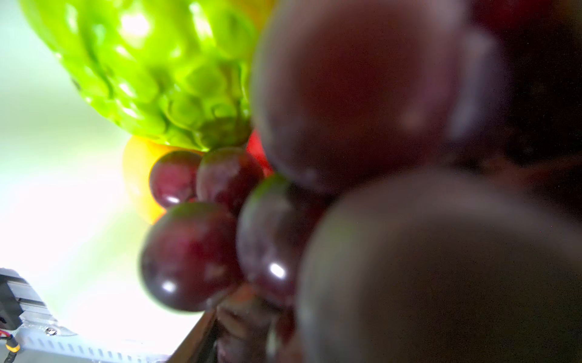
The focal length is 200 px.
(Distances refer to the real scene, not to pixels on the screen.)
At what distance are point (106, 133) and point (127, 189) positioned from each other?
0.088 feet

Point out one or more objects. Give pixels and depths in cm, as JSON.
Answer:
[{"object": "bumpy lime-green ball", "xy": [158, 79], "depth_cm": 5.0}]

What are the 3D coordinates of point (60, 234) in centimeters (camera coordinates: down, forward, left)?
(1.7, 9.0, 9.9)

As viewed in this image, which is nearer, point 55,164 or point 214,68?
point 214,68

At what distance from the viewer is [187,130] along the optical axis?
69 mm

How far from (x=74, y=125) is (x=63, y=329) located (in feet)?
0.840

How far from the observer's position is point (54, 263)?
0.293ft

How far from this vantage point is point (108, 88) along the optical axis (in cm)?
5.4

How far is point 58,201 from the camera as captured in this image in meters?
0.088

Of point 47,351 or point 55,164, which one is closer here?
point 55,164

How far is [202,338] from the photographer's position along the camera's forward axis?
0.068 meters

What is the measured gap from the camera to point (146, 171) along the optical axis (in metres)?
0.085

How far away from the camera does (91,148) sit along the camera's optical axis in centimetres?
9.2

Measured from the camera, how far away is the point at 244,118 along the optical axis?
0.071 meters

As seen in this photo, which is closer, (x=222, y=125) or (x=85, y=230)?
(x=222, y=125)

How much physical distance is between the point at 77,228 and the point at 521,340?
0.145m

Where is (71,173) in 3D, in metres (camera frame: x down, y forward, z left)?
(-0.008, 0.089, 0.094)
